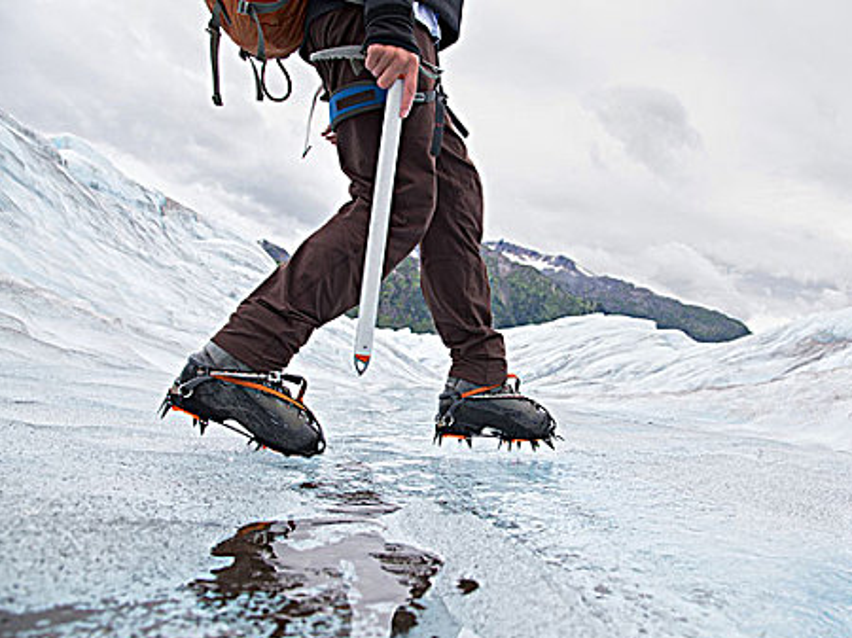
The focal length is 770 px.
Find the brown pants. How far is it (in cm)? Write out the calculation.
Location: (413, 220)
Edge pixels: (281, 368), (421, 31)
Size in the image = sqrt((421 - 281)**2 + (368 - 31)**2) = 365 px
Actual size ~ 73.5 cm
Depth = focal length * actual size / size in the image = 770 * 73.5 / 365 = 155.1 cm
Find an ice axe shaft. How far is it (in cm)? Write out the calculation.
Location: (377, 230)
Edge pixels: (358, 373), (400, 78)
Size in the image = sqrt((400 - 358)**2 + (373 - 78)**2) = 298 px
Actual size ~ 56.1 cm
Depth = focal length * actual size / size in the image = 770 * 56.1 / 298 = 145.0 cm
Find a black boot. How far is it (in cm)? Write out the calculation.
Location: (247, 402)
Edge pixels: (178, 375), (324, 440)
Size in the image = sqrt((324 - 178)**2 + (440 - 375)**2) = 160 px
Actual size ~ 29.9 cm
Depth = focal length * actual size / size in the image = 770 * 29.9 / 160 = 143.9 cm
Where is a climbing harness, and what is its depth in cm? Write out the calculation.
Location: (375, 95)
Edge pixels: (320, 86), (462, 124)
Size in the image = sqrt((462 - 320)**2 + (124 - 86)**2) = 147 px
Actual size ~ 28.9 cm
Depth = focal length * actual size / size in the image = 770 * 28.9 / 147 = 151.4 cm
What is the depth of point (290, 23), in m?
1.528
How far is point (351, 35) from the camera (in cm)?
150.4
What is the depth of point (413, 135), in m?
1.544
